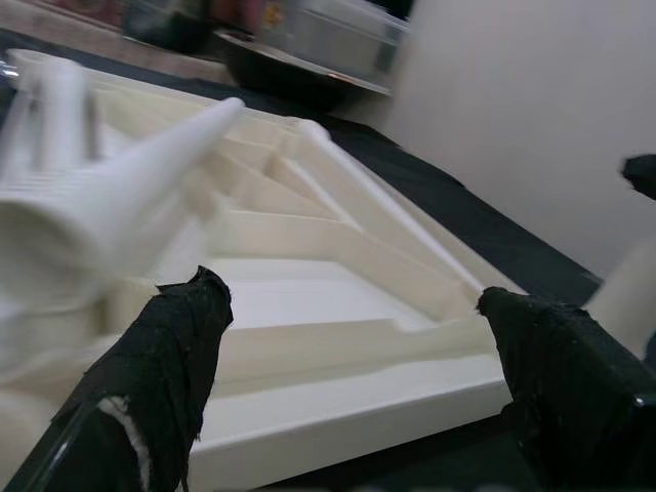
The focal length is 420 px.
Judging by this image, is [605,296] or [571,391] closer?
[571,391]

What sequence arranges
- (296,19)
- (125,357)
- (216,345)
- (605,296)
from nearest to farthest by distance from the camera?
(125,357) → (216,345) → (605,296) → (296,19)

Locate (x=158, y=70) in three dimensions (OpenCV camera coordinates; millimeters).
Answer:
(-435, -441, 1034)

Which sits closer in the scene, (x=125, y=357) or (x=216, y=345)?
(x=125, y=357)

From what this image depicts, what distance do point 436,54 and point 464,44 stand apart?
2.65 inches

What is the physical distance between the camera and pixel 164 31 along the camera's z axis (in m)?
1.011

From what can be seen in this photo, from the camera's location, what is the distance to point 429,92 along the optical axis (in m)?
0.893

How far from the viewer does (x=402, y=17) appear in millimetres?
942

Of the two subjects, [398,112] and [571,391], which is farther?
[398,112]

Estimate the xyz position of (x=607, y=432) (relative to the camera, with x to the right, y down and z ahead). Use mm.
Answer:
(42, 28, 63)

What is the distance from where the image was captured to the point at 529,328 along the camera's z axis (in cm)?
8.4

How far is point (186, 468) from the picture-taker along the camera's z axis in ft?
0.242

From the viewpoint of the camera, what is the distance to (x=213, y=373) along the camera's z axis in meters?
0.088

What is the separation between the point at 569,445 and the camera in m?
0.070

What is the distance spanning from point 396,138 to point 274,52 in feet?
1.065

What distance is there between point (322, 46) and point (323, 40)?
12 mm

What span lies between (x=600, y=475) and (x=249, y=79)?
953 mm

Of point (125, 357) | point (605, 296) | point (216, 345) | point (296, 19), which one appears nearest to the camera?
point (125, 357)

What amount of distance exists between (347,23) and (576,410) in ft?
3.042

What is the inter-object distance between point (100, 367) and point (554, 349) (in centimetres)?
7.6

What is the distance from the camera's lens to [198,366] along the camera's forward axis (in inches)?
3.11

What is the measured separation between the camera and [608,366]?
6.5 centimetres

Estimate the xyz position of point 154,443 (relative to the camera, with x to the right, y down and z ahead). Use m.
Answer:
(-0.027, 0.030, 0.064)
